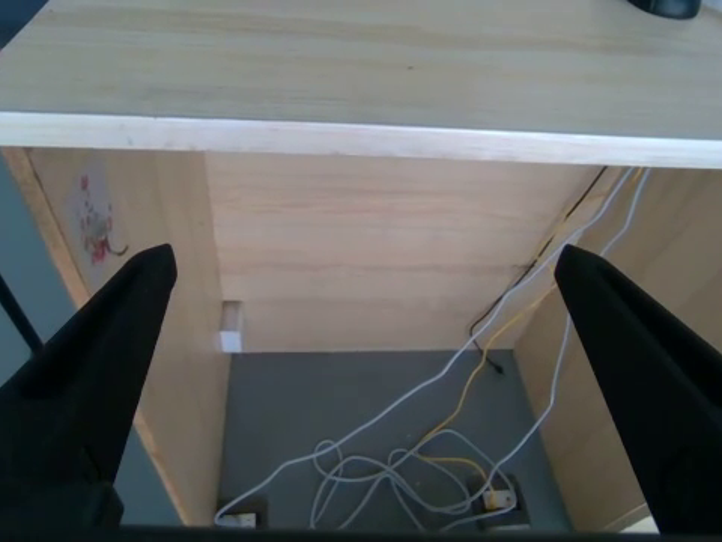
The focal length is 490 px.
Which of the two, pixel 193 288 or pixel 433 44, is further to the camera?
pixel 193 288

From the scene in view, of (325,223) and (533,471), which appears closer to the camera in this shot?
(325,223)

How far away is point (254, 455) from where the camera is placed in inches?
42.05

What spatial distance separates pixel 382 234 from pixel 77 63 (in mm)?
739

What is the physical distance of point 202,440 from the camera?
0.83 meters

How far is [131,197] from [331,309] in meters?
0.71

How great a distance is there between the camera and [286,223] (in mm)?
921

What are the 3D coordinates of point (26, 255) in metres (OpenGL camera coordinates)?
(-0.902, 0.042, -1.321)

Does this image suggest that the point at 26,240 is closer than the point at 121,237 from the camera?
No

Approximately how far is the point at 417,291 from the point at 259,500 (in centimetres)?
54.2

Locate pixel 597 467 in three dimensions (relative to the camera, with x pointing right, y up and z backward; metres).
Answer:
(0.453, -0.378, -0.990)

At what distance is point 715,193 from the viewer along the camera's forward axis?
74.7cm

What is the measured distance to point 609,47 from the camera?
1.146 ft

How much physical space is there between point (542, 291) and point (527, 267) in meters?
0.09

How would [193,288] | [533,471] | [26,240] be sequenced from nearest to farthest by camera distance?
[193,288] → [533,471] → [26,240]

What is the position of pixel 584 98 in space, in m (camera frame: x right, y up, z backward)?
(0.121, 0.093, -0.283)

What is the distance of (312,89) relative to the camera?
10.14 inches

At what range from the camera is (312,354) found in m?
1.23

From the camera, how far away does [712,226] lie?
2.467 feet

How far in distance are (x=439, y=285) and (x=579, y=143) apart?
855mm

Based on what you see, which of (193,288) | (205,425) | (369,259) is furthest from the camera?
(369,259)

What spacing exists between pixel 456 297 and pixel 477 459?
360mm

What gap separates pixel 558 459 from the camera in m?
1.11
